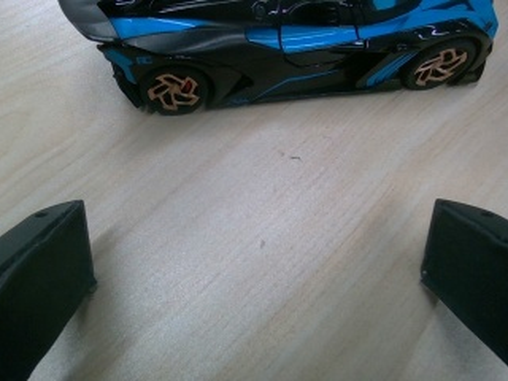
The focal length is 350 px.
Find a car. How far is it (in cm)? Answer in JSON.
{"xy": [291, 48], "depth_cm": 10.4}
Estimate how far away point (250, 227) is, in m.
0.103
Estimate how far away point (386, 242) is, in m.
0.101
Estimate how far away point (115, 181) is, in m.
0.109
